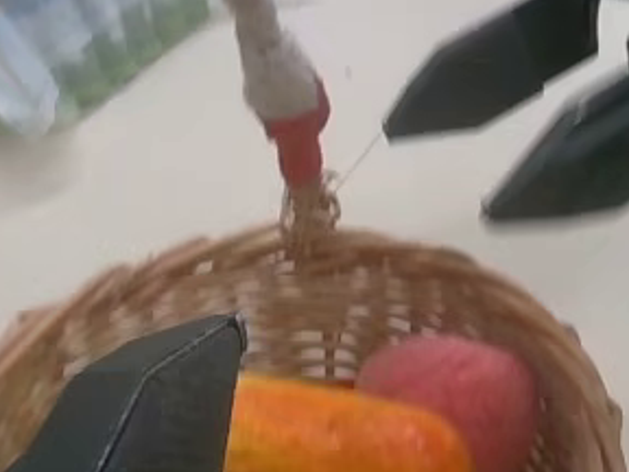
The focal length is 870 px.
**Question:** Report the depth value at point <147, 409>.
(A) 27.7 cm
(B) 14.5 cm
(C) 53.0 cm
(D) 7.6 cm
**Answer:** D

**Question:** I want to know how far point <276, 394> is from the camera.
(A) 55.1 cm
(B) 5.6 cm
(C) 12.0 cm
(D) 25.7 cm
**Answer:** D

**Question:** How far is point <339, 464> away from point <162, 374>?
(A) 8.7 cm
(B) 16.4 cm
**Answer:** B

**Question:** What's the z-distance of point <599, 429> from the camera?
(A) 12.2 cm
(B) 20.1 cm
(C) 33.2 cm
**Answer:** B

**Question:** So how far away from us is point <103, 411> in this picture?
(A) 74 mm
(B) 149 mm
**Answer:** A

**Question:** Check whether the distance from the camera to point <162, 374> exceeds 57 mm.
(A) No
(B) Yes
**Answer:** B

